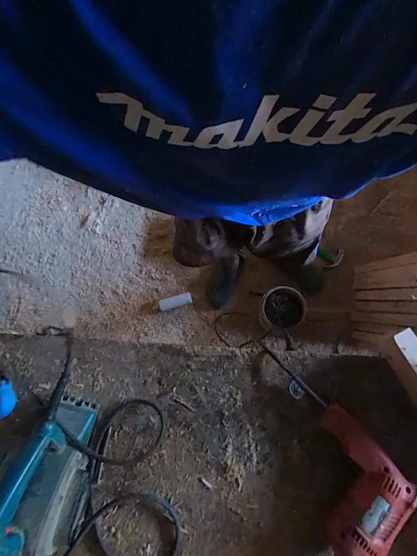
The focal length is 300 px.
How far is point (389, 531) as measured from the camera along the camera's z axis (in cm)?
41.6

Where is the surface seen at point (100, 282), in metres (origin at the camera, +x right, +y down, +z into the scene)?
(-0.537, 0.023, 1.490)

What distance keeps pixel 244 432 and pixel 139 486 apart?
198mm

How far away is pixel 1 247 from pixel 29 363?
1.32 meters

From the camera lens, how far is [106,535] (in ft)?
1.58

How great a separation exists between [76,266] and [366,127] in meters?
1.53

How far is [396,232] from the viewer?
1.40 meters

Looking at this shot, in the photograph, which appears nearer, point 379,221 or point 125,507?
point 125,507

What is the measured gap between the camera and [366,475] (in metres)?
0.45

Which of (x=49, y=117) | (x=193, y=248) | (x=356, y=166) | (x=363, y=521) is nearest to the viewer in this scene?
(x=49, y=117)

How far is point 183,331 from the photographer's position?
1.38 metres

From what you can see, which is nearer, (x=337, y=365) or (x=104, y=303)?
(x=337, y=365)

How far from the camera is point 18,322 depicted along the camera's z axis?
1.45 metres

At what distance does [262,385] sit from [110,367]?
286 mm

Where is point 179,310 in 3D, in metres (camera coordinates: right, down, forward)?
(-0.137, 0.156, 1.416)

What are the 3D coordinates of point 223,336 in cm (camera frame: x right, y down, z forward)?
(7.0, 26.8, 135.5)

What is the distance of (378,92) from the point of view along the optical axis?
0.20 meters

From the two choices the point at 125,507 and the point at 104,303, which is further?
the point at 104,303

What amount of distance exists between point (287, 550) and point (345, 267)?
1.20 metres

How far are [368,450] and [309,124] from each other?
0.49 meters

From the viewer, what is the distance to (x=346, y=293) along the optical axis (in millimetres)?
1377

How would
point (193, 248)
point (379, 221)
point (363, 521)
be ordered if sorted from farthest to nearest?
point (379, 221)
point (193, 248)
point (363, 521)

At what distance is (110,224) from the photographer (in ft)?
5.19
